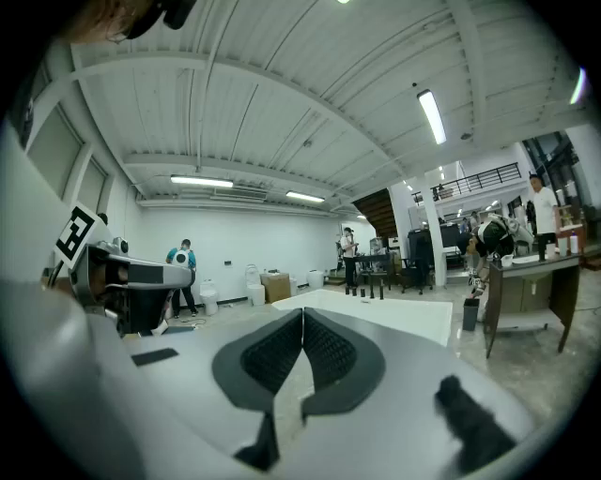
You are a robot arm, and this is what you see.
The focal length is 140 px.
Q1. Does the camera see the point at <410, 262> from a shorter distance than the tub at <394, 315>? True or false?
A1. False

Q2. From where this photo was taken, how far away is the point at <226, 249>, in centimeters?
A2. 359.3 cm

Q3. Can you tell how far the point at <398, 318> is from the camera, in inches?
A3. 39.4 in

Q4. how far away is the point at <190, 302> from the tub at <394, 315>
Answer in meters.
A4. 3.584 m

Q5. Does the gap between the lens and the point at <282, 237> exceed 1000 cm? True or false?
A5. False

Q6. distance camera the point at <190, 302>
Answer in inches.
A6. 95.6 in

